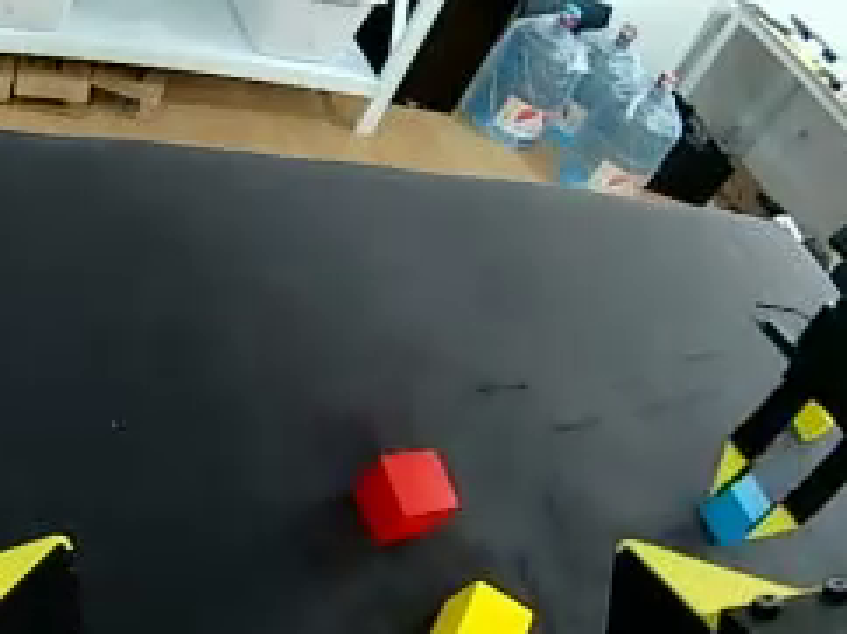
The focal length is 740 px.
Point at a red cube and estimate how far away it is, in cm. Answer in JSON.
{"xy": [404, 495], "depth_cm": 29.8}
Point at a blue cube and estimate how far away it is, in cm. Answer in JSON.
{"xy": [733, 513], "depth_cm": 38.4}
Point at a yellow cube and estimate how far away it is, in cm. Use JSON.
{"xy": [484, 625], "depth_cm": 26.9}
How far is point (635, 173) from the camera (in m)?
2.016
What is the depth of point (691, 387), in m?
0.494
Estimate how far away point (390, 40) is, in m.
1.814
